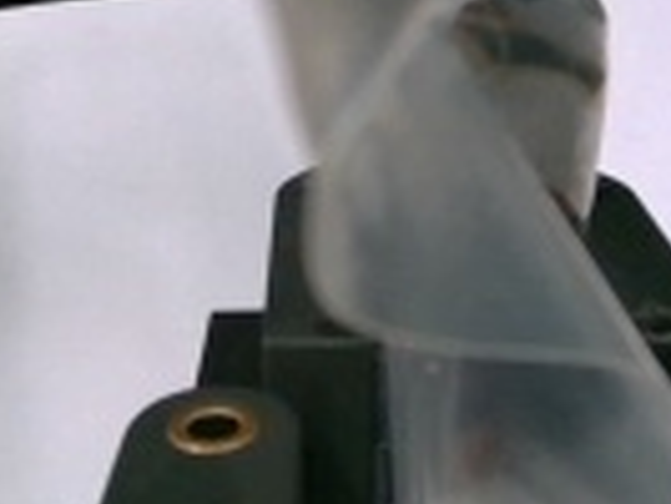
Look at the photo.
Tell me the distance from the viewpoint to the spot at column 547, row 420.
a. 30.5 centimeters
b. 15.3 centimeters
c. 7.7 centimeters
c
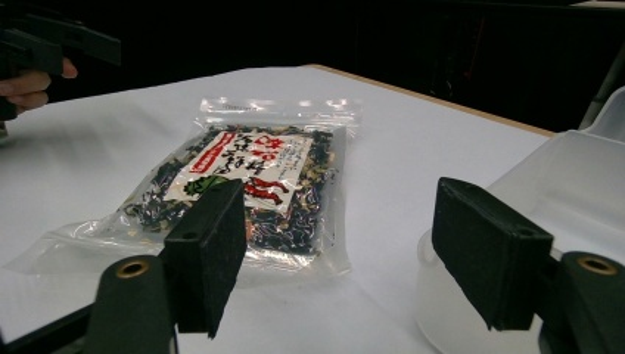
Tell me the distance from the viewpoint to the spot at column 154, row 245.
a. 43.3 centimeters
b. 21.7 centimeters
b
